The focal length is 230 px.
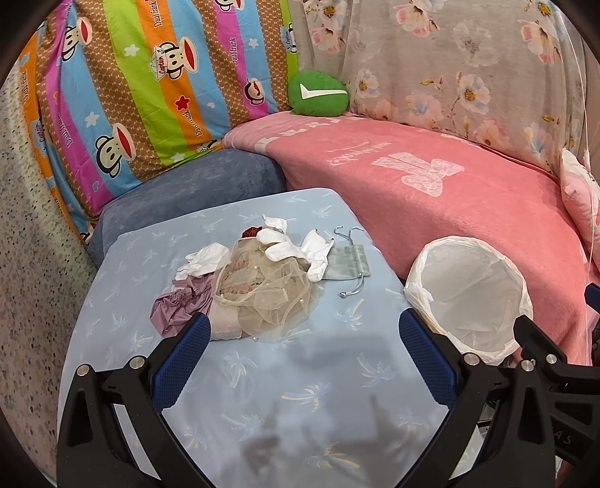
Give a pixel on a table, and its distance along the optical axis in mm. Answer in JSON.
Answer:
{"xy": [263, 394], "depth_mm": 230}

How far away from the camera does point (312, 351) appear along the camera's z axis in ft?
0.89

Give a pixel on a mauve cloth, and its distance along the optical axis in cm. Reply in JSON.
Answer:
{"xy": [176, 308], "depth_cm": 28.8}

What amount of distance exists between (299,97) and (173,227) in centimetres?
103.0

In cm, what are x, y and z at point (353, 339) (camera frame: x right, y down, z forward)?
(6.2, 12.2, 27.8)

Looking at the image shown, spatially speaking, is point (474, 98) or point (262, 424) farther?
point (474, 98)

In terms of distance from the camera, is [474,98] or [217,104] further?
[217,104]

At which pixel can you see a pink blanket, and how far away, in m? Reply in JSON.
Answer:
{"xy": [431, 210], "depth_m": 0.434}

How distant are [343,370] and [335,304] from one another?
101 millimetres

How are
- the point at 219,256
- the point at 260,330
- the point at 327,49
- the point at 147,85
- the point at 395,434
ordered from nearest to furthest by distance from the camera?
the point at 395,434, the point at 260,330, the point at 219,256, the point at 147,85, the point at 327,49

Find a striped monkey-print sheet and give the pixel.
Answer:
(124, 94)

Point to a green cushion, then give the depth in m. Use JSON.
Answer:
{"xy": [318, 94], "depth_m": 1.089}

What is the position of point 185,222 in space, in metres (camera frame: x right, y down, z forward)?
(-0.306, -0.059, 0.531)

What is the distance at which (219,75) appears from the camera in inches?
31.24

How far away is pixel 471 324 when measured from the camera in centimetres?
41.0

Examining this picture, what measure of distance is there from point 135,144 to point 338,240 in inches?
35.95

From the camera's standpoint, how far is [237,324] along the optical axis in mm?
284

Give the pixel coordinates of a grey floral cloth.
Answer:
(450,64)

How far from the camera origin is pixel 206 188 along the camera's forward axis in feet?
2.37

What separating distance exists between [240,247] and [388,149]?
0.59 meters

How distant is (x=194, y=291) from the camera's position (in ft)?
1.04

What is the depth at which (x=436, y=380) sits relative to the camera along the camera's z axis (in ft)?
0.22

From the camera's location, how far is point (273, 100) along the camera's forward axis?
3.574ft
